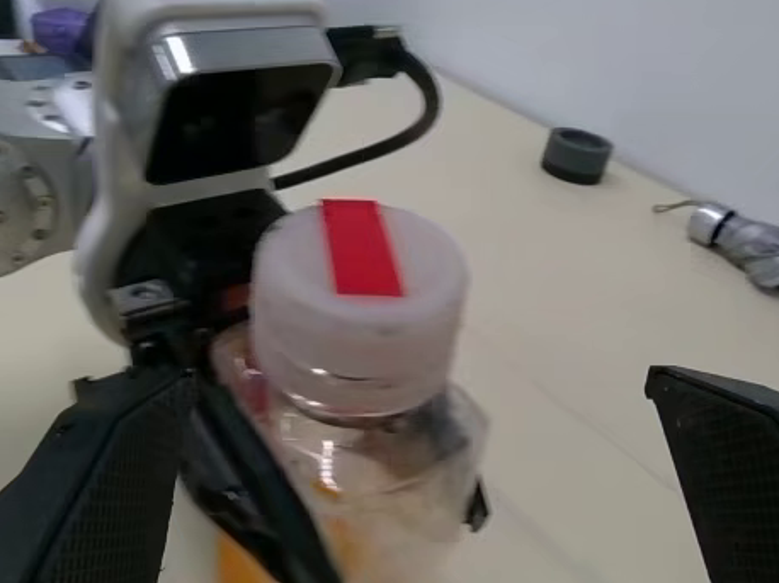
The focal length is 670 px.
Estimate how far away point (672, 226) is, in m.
0.618
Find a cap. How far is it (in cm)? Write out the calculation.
Position in the image: (358, 291)
Opposite edges: (252, 307), (461, 307)
Span in pixels = 461 - 252 = 209 px
Real span ≈ 4.1 cm
Distance = focal length * real span / span in pixels = 670 * 4.1 / 209 = 13.1 cm
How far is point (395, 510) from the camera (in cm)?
13.5
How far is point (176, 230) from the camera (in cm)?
18.1
